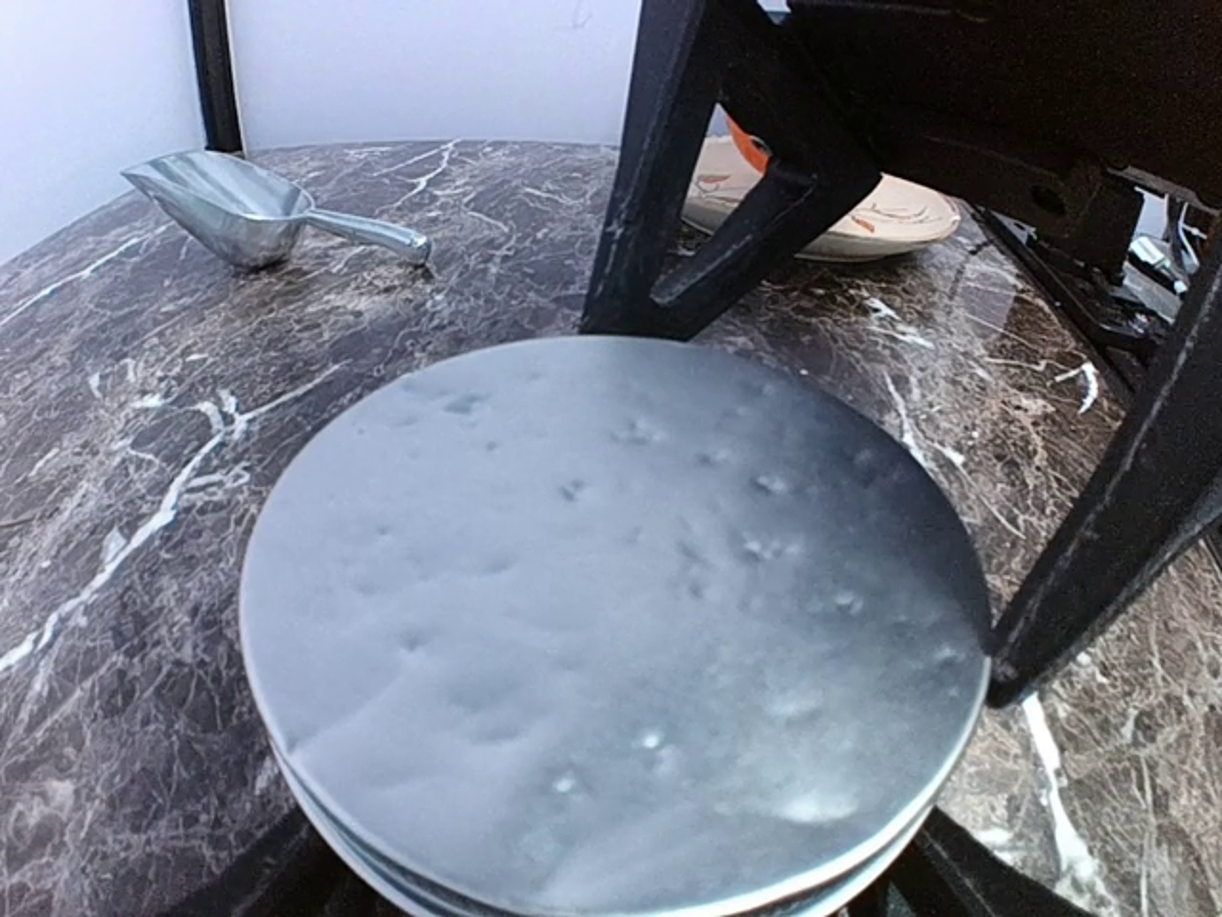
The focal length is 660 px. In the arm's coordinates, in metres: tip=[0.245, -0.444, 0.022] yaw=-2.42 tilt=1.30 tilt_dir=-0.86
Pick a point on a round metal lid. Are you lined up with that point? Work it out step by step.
Round metal lid: at (617, 621)
Going straight down, the gripper lands at: (610, 809)
Error right in the image ≈ -0.002 m
Error up in the image ≈ -0.001 m
Image right, in the arm's axes = (cos(yaw), sin(yaw)) = (cos(-2.42), sin(-2.42)) = (-0.751, -0.661)
Image up, in the arm's axes = (-sin(yaw), cos(yaw)) = (0.661, -0.751)
Move = error right × image right + error up × image up = -0.002 × (-0.751, -0.661) + (-0.001) × (0.661, -0.751) = (0.001, 0.002) m
Goal = tip + move = (0.245, -0.444) + (0.001, 0.002) = (0.246, -0.442) m
Length of the move = √(0.001² + 0.002²) = 0.002 m
Lined up (within 0.02 m)? 0.002 < 0.02, so yes
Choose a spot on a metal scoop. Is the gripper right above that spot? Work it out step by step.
Metal scoop: at (235, 205)
Going straight down, the gripper lands at: (610, 809)
Error right in the image ≈ -0.180 m
Error up in the image ≈ 0.254 m
Image right, in the arm's axes = (cos(yaw), sin(yaw)) = (cos(-2.42), sin(-2.42)) = (-0.751, -0.661)
Image up, in the arm's axes = (-sin(yaw), cos(yaw)) = (0.661, -0.751)
Move = error right × image right + error up × image up = -0.180 × (-0.751, -0.661) + 0.254 × (0.661, -0.751) = (0.303, -0.072) m
Goal = tip + move = (0.245, -0.444) + (0.303, -0.072) = (0.548, -0.516) m
Length of the move = √(0.303² + (-0.072)²) = 0.311 m
Lined up (within 0.02 m)? 0.311 ≥ 0.02, so no
